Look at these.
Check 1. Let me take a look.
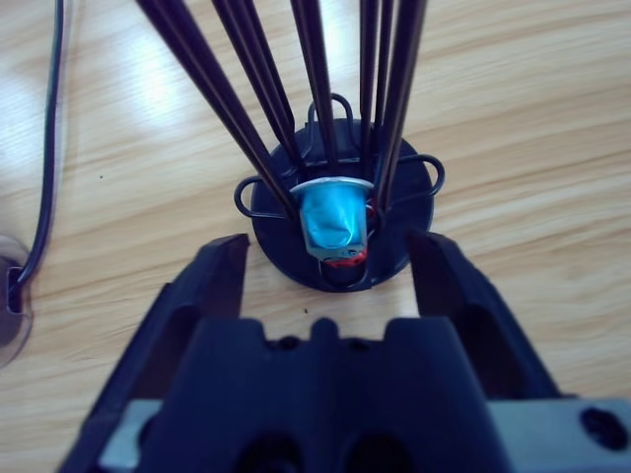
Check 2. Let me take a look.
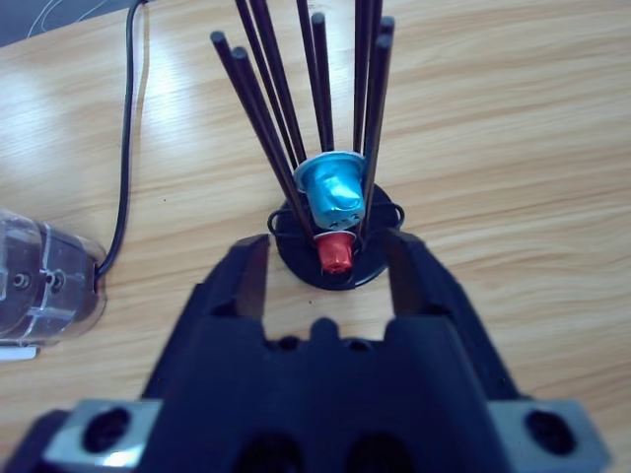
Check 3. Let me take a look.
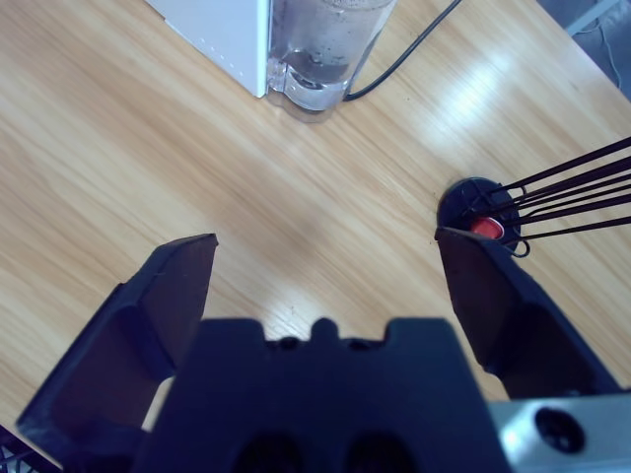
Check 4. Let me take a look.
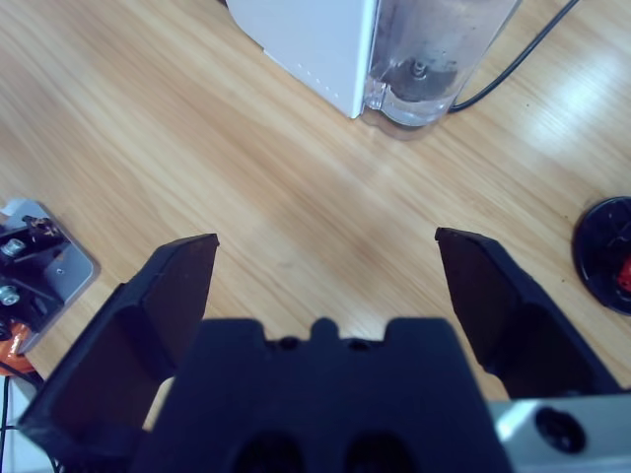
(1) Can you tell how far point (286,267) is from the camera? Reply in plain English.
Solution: In camera coordinates, point (286,267) has a depth of 10.7 in.
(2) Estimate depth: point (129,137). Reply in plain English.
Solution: Along the camera's viewing axis, point (129,137) is 11.7 in out.
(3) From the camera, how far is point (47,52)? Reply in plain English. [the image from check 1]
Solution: Point (47,52) lies at roughly 9.6 in from the camera.
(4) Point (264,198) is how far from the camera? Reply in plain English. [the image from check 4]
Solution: From where the picture was taken, point (264,198) is about 11.2 in away.
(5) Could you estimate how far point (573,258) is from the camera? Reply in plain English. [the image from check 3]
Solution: Point (573,258) has a depth from the camera of 15.1 in.
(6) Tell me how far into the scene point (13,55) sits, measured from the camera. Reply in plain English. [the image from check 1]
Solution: The z-distance from the camera to point (13,55) is 9.8 in.
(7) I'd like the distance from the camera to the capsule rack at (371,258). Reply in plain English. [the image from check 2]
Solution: The camera is separated from the capsule rack at (371,258) by 9.9 in.
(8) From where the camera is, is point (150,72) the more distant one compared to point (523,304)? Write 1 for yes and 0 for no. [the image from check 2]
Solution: 1
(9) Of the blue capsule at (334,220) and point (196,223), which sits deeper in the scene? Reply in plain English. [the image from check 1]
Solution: Depth comparison of the blue capsule at (334,220) and point (196,223): the farther is point (196,223).
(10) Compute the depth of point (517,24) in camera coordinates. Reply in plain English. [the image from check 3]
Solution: The distance between the lens and point (517,24) is 16.0 in.
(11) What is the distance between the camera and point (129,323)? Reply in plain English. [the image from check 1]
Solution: The photo places point (129,323) at a depth of 7.3 in.
